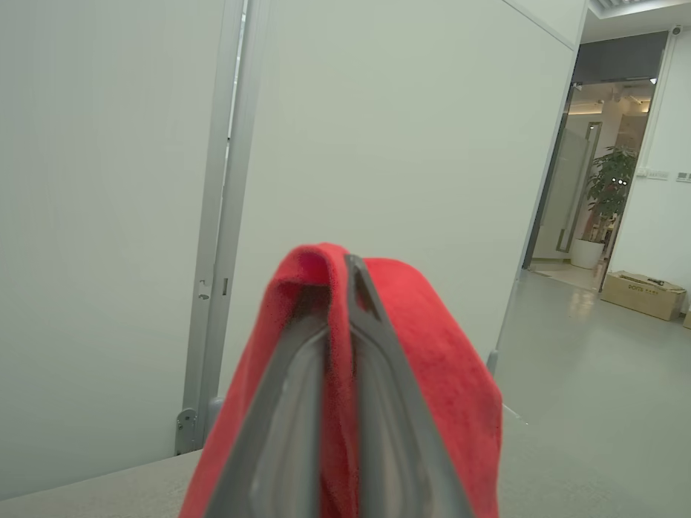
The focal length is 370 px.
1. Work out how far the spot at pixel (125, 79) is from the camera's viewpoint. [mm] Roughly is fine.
400 millimetres
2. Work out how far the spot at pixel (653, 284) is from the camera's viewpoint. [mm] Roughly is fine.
2776 millimetres
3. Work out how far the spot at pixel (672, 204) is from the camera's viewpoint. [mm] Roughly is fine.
2763 millimetres
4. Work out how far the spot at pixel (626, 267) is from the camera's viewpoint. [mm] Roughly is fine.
3022 millimetres
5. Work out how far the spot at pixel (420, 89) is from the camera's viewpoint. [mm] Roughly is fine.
603 millimetres
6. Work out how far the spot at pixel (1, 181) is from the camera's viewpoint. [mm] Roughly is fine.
364 millimetres
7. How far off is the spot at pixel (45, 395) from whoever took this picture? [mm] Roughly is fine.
455 millimetres
